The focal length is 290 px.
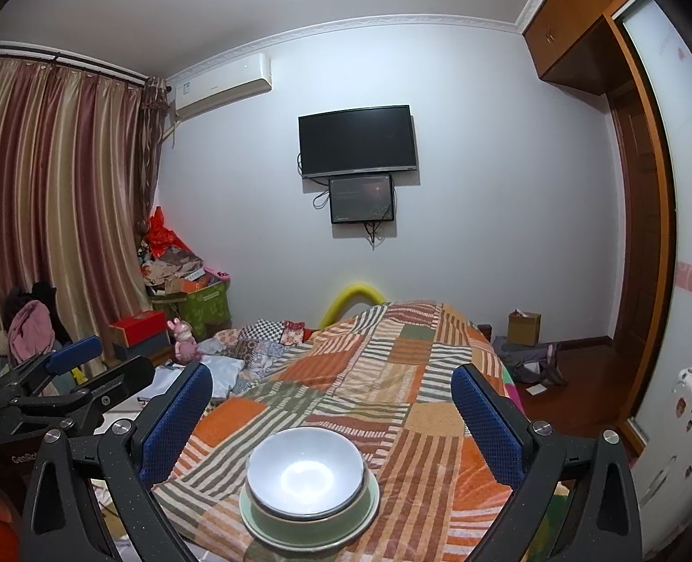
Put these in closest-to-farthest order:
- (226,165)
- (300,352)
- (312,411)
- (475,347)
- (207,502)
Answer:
1. (207,502)
2. (312,411)
3. (475,347)
4. (300,352)
5. (226,165)

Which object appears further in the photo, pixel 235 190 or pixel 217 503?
pixel 235 190

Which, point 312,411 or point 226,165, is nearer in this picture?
point 312,411

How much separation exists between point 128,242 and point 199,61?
5.386 feet

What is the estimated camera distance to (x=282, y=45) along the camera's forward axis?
63.24 inches

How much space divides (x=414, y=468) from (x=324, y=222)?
1.635m

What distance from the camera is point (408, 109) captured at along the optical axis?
152.9 cm

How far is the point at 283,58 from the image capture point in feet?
5.350

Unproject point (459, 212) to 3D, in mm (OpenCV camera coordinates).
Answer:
(715, -429, 1671)

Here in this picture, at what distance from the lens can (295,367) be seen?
2.541ft

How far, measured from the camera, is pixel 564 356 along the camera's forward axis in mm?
1635

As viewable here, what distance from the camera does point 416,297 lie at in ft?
5.996

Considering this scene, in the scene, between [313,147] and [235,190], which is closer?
[313,147]

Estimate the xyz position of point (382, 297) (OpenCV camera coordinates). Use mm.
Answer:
(236, 109, 1847)

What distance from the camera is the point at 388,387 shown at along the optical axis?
0.661 metres

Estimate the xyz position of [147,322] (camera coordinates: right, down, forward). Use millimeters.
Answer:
(-906, 185, 1079)

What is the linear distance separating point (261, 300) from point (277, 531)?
1.879 m

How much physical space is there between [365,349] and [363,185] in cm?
115.1

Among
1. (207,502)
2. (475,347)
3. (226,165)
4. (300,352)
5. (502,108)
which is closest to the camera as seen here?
(207,502)

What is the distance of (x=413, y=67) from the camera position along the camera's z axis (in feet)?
4.954

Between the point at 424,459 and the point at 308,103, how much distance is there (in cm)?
201.8

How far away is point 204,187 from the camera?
1932 mm

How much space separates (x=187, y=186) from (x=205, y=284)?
0.844m
